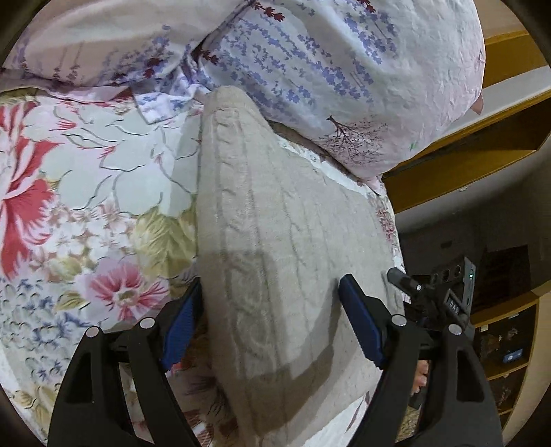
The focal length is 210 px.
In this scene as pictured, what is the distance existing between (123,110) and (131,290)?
0.389 feet

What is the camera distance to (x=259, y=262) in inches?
3.84

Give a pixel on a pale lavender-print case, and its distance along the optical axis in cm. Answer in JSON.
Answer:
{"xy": [327, 69], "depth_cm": 15.6}

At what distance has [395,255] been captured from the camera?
44.0cm

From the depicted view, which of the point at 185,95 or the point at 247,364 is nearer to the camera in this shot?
the point at 247,364

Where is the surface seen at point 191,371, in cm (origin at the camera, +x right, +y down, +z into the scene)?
(-4.6, 8.2, 9.4)

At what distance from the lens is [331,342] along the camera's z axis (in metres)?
0.11

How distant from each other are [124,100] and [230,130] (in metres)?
0.09

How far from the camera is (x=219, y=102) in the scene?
13.0 centimetres

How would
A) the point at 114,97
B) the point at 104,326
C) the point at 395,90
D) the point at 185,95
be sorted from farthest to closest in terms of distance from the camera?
the point at 395,90
the point at 185,95
the point at 114,97
the point at 104,326

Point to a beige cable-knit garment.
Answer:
[276,241]

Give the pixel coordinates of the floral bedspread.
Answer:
(86, 172)

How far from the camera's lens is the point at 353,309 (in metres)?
0.10

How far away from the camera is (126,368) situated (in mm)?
69

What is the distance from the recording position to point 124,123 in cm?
10.5

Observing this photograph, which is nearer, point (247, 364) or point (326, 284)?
point (247, 364)

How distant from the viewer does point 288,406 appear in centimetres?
7.9

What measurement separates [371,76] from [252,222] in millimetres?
195

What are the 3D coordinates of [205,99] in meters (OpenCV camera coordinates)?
(-0.059, -0.109, 0.153)

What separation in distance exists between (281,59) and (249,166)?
11.5 centimetres
